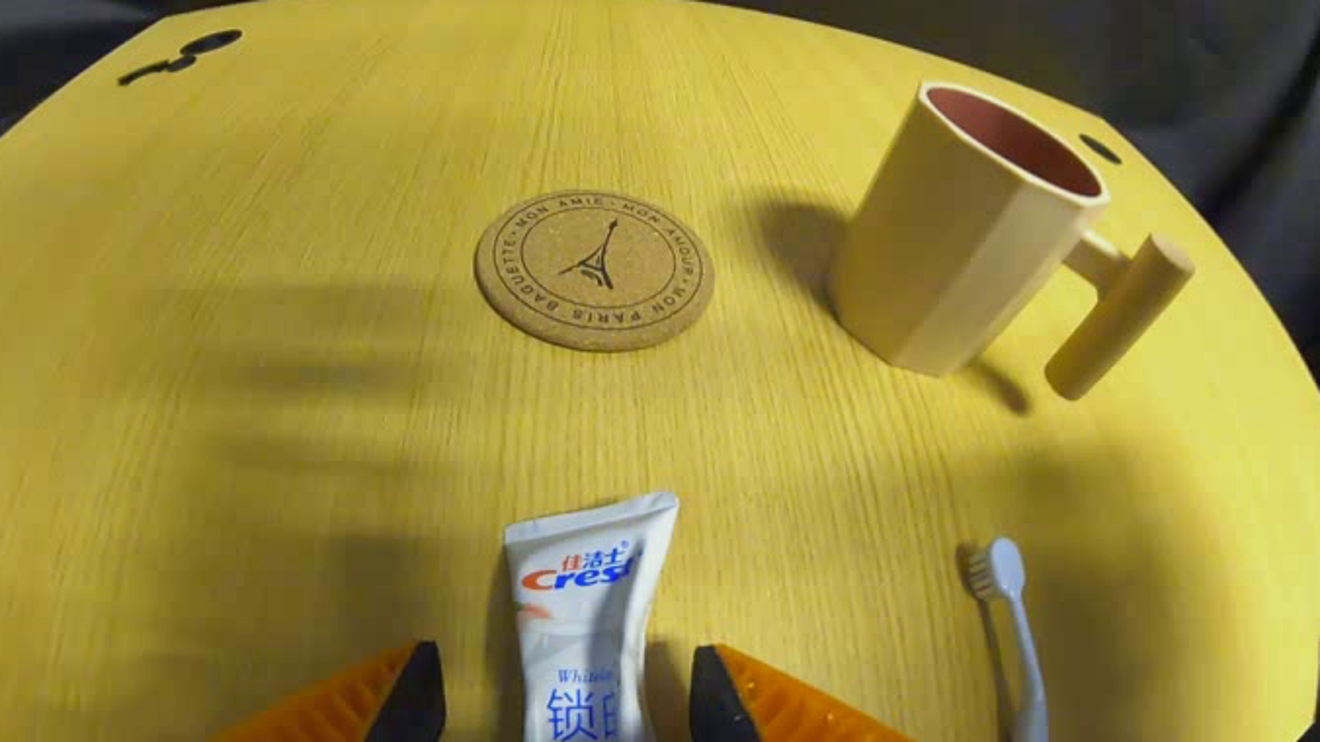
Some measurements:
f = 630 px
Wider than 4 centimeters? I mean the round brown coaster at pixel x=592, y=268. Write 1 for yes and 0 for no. 1
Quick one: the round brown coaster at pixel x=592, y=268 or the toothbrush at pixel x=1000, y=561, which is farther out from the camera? round brown coaster
